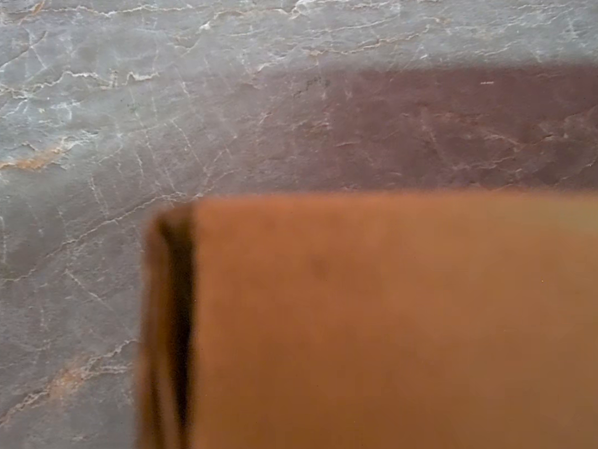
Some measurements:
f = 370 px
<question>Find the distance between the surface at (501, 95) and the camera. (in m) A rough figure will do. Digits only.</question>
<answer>0.21</answer>
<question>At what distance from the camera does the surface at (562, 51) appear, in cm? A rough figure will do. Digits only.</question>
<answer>22</answer>
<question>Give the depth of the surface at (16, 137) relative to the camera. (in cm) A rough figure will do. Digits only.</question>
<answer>16</answer>
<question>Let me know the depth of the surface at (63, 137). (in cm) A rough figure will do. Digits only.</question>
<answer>17</answer>
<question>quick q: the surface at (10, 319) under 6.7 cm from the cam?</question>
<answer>Nope.</answer>
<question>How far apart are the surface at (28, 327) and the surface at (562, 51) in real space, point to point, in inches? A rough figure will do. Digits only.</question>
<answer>11</answer>
